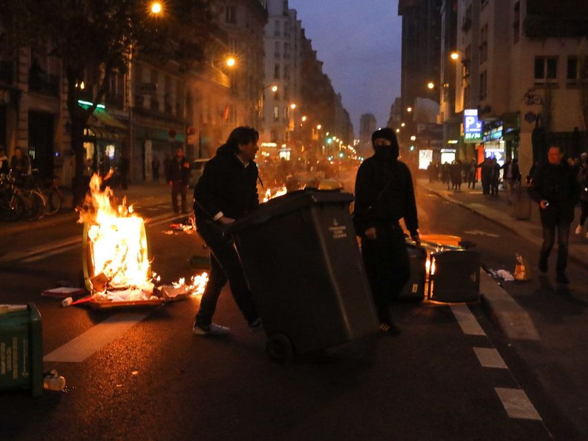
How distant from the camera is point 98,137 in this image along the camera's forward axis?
40377 millimetres

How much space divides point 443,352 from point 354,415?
6.24 ft

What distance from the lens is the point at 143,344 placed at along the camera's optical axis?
677 cm

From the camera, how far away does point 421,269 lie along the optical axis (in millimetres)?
8831

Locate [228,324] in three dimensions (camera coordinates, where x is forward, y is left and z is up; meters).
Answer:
(7.76, 0.63, -0.99)

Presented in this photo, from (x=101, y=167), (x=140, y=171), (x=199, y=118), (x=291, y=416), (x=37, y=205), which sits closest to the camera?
(x=291, y=416)

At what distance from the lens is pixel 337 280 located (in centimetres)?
577

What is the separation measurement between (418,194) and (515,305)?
112 ft

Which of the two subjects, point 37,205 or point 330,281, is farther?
point 37,205

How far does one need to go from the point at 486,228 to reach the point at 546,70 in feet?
87.0

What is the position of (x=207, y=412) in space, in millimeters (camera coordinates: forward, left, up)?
(4970, 529, -1176)

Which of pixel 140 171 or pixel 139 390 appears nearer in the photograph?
pixel 139 390

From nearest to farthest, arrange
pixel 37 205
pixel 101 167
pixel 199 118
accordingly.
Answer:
pixel 37 205
pixel 101 167
pixel 199 118

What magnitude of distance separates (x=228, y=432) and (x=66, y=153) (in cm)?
3437

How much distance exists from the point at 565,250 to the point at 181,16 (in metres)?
14.8

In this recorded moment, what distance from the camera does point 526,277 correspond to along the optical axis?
10.9 meters

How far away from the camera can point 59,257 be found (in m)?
12.8

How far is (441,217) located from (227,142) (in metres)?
18.3

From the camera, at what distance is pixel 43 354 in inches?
255

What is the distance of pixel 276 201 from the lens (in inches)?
232

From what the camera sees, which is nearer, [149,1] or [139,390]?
[139,390]

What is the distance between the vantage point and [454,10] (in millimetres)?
71909

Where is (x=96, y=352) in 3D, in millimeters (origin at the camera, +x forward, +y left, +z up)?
(6471, 1566, -1050)
